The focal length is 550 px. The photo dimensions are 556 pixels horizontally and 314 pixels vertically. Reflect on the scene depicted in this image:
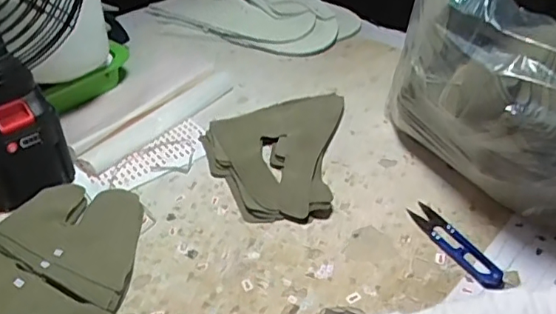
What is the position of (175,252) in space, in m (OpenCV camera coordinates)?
(-0.089, 0.083, 0.481)

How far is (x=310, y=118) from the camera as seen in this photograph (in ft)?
1.93

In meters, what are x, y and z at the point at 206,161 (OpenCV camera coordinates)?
(-0.075, 0.005, 0.578)

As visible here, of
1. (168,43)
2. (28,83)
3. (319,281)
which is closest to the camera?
(319,281)

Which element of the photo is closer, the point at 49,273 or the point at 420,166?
the point at 49,273

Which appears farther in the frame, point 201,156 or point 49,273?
point 201,156

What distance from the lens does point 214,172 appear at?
1.842 feet

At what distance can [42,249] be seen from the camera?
0.47 metres

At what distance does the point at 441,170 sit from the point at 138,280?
0.971ft

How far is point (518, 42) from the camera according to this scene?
37.5cm

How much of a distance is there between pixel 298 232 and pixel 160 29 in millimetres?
472

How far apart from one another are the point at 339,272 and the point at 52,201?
0.915 ft

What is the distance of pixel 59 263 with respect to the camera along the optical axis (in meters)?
0.46

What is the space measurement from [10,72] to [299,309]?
0.33 m

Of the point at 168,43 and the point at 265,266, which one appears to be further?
the point at 168,43

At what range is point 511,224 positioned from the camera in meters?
0.47

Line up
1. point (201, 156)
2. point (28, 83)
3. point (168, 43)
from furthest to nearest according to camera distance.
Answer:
point (168, 43)
point (201, 156)
point (28, 83)

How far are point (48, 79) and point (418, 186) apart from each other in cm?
42.6

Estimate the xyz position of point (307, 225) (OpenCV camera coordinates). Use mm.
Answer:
(27, 61, 495)

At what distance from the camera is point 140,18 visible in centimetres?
87.4

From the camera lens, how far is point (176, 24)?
0.83 m

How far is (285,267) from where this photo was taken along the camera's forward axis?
460 millimetres

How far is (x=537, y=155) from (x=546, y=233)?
0.341ft
